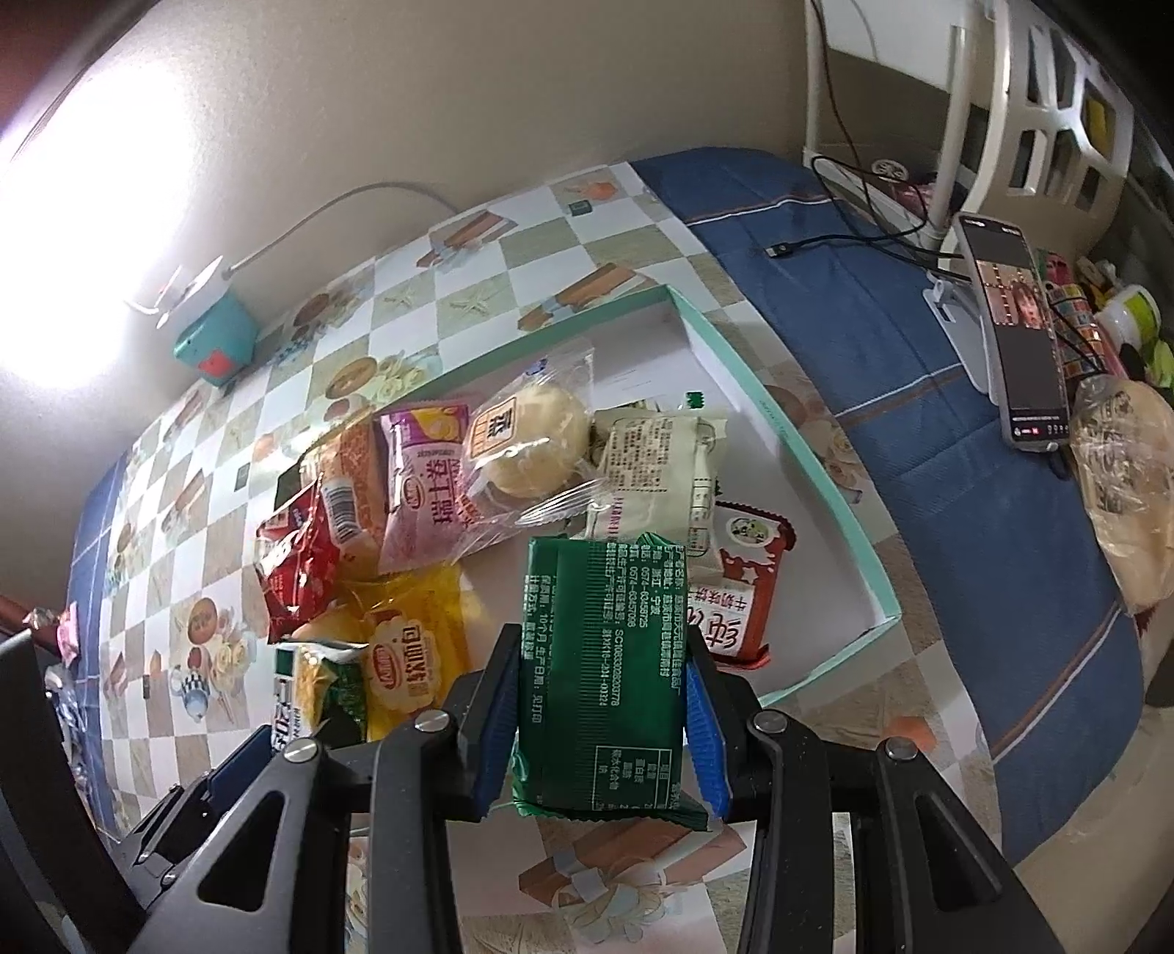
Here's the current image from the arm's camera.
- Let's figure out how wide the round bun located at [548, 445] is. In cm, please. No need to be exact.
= 3
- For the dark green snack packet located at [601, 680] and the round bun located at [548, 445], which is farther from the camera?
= round bun
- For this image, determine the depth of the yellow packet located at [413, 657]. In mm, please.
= 173
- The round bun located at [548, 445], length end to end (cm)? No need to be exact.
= 5
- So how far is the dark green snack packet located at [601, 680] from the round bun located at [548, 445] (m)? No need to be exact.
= 0.12
